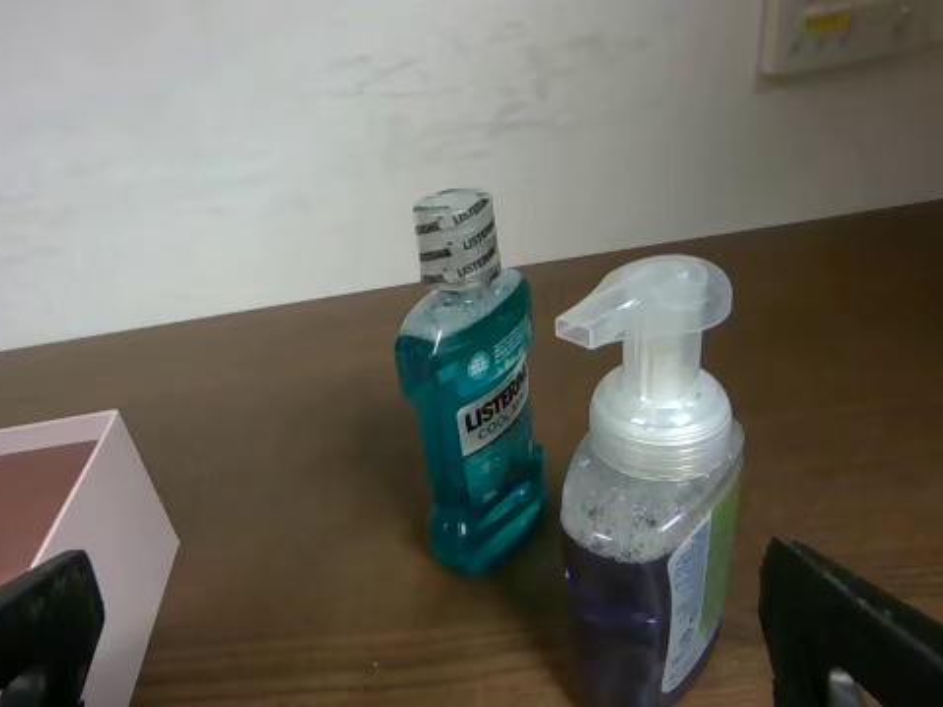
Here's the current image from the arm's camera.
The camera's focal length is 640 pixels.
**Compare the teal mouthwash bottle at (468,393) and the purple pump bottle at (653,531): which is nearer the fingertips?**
purple pump bottle

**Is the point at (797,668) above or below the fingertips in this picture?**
below

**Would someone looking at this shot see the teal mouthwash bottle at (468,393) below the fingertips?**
no

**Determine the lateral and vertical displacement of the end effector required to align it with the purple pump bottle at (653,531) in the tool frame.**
right by 0.073 m; down by 0.055 m

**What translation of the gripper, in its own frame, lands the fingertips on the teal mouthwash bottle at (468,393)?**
right by 0.025 m; down by 0.052 m; forward by 0.158 m

